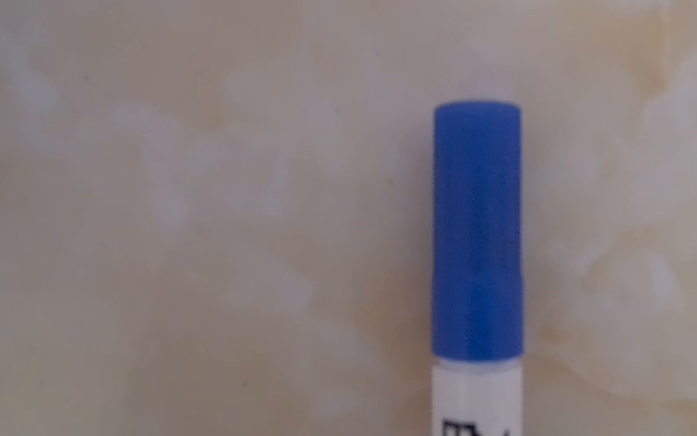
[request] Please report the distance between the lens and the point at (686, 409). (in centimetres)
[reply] Around 8.8 cm
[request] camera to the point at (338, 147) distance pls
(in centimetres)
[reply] Around 9.6 cm
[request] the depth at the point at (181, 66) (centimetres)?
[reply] Around 10.0 cm
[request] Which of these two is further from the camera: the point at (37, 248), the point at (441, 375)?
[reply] The point at (37, 248)
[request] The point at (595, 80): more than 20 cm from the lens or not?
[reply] No
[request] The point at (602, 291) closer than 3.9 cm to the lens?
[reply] No
